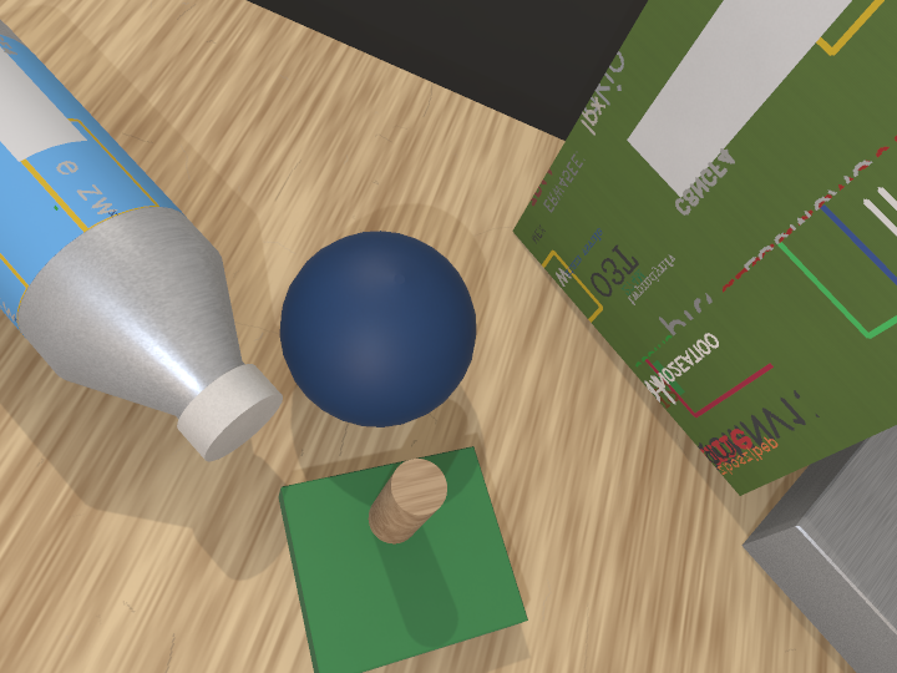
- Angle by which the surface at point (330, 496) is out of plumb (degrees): 90
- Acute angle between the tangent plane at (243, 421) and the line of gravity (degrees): 0
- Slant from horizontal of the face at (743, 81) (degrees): 90
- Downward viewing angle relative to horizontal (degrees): 59
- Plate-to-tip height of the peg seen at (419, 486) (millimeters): 38
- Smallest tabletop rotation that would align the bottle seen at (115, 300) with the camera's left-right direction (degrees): 44
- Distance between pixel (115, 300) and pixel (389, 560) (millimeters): 116
